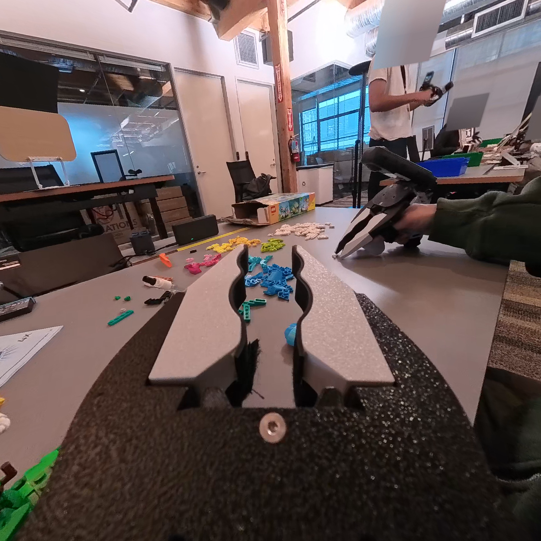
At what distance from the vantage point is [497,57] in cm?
440.4

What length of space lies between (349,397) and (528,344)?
151.4cm

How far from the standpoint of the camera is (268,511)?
3.9 centimetres

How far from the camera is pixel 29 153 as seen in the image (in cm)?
117.9

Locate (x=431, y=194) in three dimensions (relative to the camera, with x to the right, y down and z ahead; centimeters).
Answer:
(104.0, -48.9, 146.6)

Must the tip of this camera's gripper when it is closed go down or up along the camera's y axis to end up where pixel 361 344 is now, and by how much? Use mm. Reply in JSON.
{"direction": "down", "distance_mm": 39}

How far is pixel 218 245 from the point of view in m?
0.569

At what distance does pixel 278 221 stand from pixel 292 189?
134.83 inches

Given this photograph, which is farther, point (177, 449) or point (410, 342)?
point (410, 342)

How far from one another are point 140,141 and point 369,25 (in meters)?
4.194

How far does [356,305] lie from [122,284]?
453 millimetres

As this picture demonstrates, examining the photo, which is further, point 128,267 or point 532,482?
point 128,267

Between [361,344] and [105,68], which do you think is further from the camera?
[105,68]

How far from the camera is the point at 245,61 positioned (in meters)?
4.199

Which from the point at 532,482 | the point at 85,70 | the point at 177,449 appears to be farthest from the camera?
the point at 85,70

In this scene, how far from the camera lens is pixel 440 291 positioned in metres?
0.288

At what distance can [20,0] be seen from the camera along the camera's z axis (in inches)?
93.05

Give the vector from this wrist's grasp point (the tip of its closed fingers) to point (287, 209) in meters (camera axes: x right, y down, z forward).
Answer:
(0.057, -0.192, 0.617)

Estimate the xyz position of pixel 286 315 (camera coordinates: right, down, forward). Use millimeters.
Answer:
(20, 55, 278)

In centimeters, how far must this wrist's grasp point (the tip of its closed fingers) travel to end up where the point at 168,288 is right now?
29.3

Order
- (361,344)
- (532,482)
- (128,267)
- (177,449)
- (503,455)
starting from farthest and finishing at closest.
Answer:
(128,267) > (503,455) > (532,482) > (361,344) > (177,449)

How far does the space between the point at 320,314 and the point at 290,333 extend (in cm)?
14.7

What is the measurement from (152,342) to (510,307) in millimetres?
1807

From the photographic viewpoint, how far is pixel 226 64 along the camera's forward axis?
398.6 cm

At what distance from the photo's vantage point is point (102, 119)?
308.3cm

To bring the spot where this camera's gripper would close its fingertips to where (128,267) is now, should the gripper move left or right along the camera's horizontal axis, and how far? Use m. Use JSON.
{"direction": "left", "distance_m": 0.343}

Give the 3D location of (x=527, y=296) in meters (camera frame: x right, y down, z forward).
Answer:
(1.499, 0.149, 1.326)
